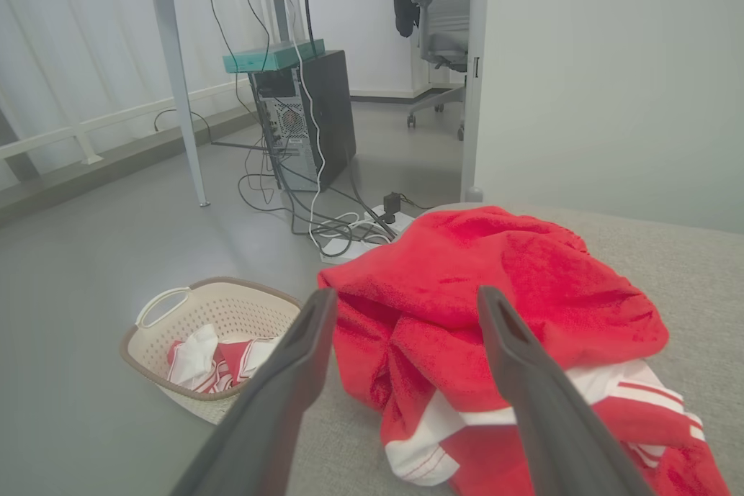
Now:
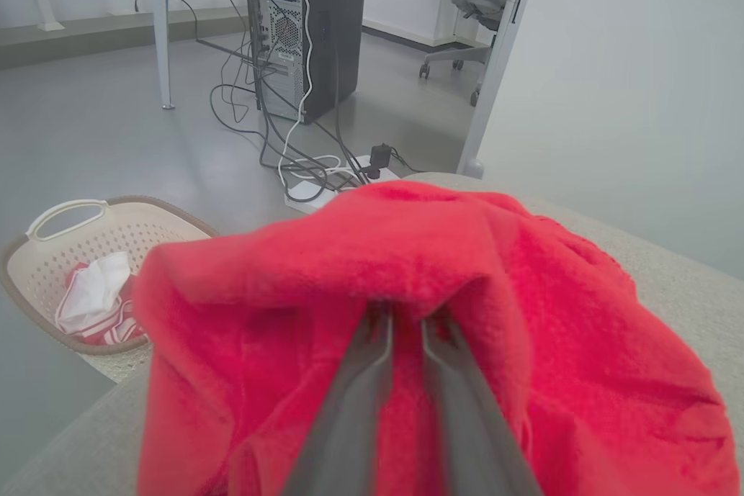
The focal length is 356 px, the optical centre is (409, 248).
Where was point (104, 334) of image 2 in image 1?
[209, 389]
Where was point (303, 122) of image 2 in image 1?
[320, 190]
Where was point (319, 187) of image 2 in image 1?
[347, 241]
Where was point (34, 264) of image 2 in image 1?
[144, 347]
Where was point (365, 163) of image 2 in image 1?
[380, 212]
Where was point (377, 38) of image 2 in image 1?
[365, 103]
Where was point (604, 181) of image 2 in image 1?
[586, 180]
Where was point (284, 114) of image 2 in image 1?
[303, 188]
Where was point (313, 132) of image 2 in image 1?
[330, 196]
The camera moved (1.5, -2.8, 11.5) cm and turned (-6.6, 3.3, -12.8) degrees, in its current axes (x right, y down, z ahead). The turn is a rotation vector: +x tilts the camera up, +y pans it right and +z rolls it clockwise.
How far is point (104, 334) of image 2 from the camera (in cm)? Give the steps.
Same point in image 1: (209, 389)
Lens distortion: too large to triangulate
Depth by eye ~ 47.0 cm
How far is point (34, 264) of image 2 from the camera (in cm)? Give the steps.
Same point in image 1: (144, 347)
Lens distortion: too large to triangulate
Depth by eye ~ 49.5 cm
